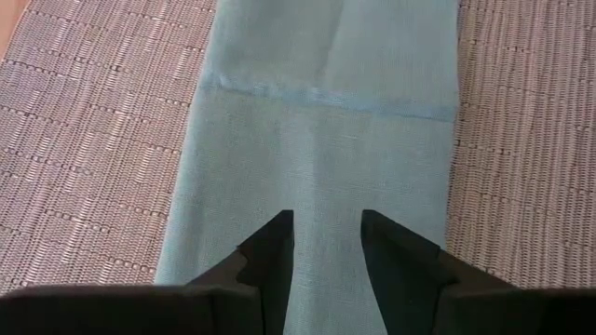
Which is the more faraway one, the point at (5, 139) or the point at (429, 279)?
The point at (5, 139)

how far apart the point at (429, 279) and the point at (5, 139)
21.3 centimeters

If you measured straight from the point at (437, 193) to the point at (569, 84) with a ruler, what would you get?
10.0 centimeters

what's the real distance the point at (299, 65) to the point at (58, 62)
13.7 centimeters

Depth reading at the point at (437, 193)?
15.3 centimeters

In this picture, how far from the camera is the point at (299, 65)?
16.8 centimeters

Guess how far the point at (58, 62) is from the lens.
17.0 centimeters

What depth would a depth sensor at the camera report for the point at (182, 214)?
15.1 centimeters

